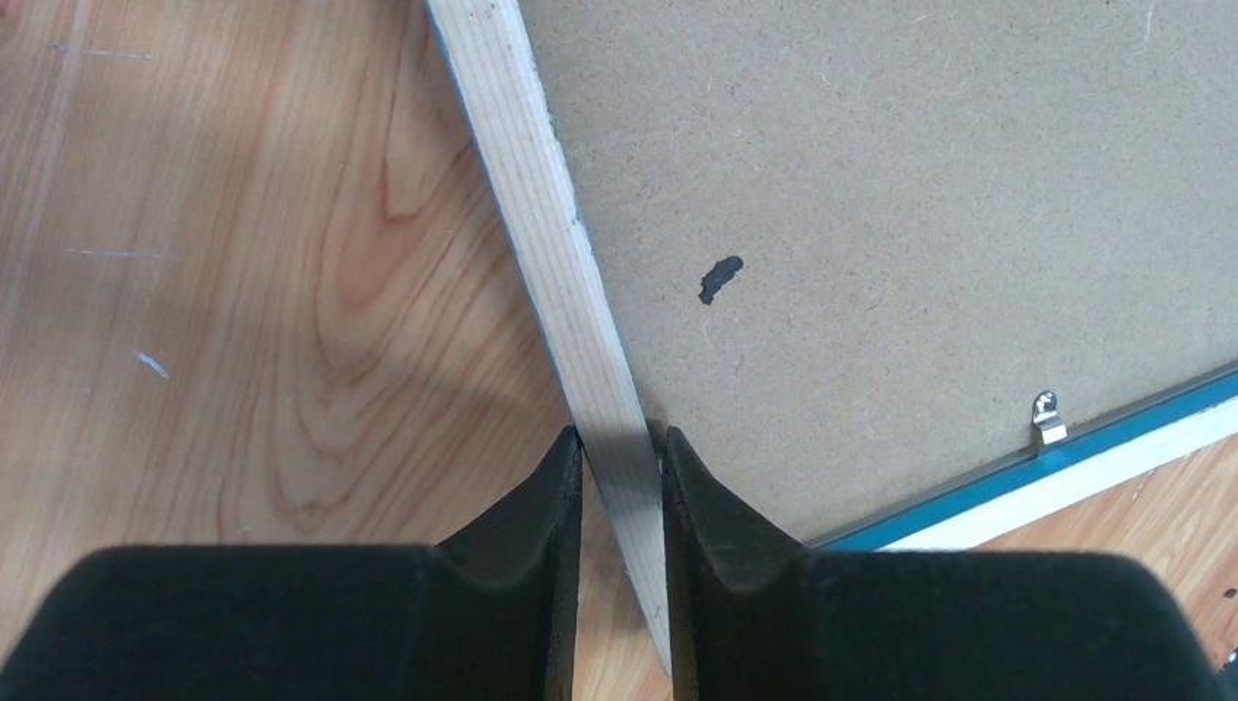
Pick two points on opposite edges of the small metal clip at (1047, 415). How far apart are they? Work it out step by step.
Real span ≈ 1.5 cm
Edges: (1042, 393), (1053, 443)
Span in the image = √((1053 - 1042)² + (443 - 393)²) = 51 px
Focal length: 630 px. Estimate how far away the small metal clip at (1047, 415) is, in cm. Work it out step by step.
Depth = focal length × real span / span in the image = 630 × 1.5 / 51 = 18.5 cm
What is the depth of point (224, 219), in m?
0.122
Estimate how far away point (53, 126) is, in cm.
11.1
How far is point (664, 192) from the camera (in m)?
0.133
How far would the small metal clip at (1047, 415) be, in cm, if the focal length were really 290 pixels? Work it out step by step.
Depth = focal length × real span / span in the image = 290 × 1.5 / 51 = 8.5 cm
